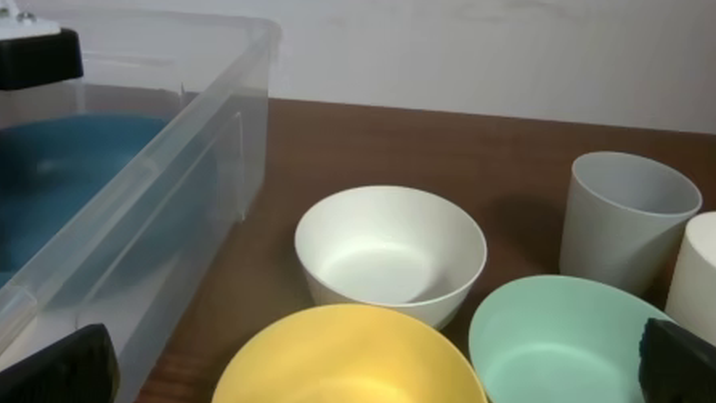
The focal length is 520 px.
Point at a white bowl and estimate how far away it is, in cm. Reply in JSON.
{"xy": [390, 243], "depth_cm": 38.1}
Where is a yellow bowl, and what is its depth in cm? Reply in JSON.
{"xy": [347, 381], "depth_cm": 27.9}
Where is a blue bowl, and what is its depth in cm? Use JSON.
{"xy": [52, 161], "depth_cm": 40.7}
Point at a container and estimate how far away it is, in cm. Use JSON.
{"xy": [175, 65], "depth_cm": 46.2}
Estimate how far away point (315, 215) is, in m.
0.34
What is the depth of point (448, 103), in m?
0.61
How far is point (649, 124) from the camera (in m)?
0.60
